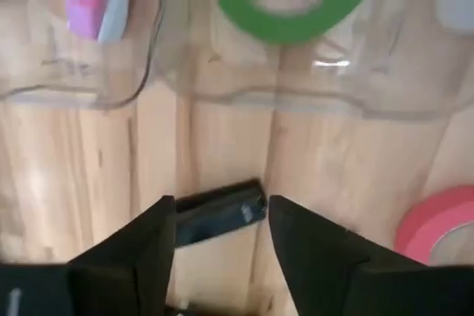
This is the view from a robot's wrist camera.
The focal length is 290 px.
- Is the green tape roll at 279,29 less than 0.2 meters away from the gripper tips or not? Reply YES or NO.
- YES
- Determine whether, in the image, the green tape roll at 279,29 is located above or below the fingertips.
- above
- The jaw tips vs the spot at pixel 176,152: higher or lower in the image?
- lower
